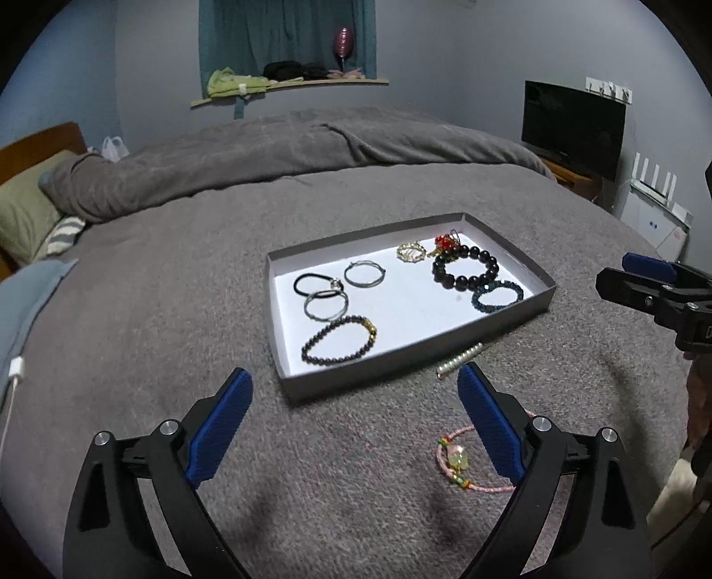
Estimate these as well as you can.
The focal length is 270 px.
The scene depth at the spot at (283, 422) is 0.19m.
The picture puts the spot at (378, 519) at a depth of 0.13m.
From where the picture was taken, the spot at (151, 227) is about 0.51m away.
